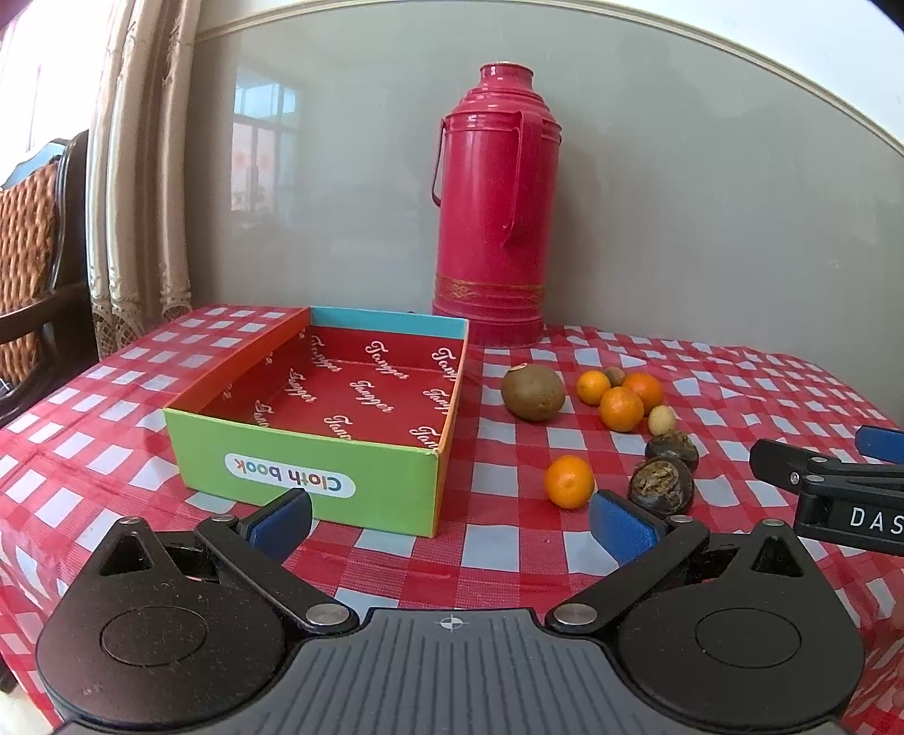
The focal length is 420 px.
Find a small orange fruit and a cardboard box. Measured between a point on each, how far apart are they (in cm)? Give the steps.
Small orange fruit: pixel (594, 384), depth: about 37.1 cm
Cardboard box: pixel (340, 404), depth: about 34.5 cm
Offset across the image: about 22.4 cm
Depth offset = 37.1 - 34.5 = 2.6 cm
Straight-line distance = sqrt(offset across the image^2 + depth offset^2) = sqrt(22.4^2 + 2.6^2) = 22.6 cm
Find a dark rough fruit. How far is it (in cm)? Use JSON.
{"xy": [660, 485], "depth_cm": 23.0}
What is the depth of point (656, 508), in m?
0.227
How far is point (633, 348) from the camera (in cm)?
54.7
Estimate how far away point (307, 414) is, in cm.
32.7
